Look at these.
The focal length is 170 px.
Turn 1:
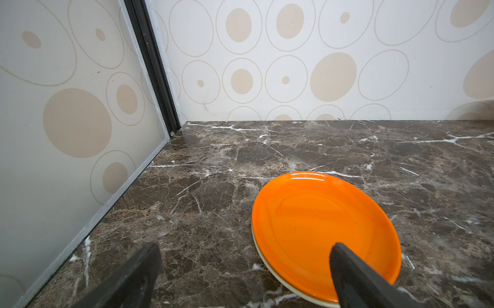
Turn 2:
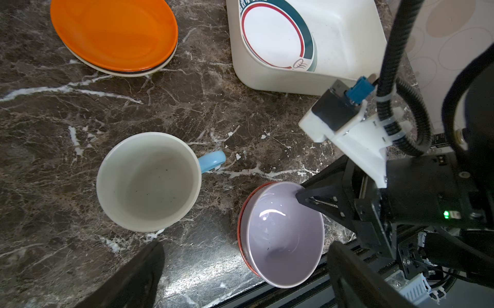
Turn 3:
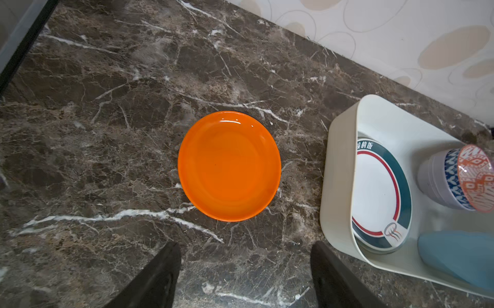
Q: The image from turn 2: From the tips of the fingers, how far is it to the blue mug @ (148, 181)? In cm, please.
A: 20.0 centimeters
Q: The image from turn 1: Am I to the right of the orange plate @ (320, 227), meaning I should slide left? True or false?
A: False
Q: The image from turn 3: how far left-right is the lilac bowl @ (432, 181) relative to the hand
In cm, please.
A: Right by 37.7 centimeters
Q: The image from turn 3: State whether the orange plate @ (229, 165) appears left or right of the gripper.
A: Left
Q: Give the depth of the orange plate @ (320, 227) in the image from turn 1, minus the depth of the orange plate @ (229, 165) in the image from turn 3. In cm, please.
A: -5.7 centimeters
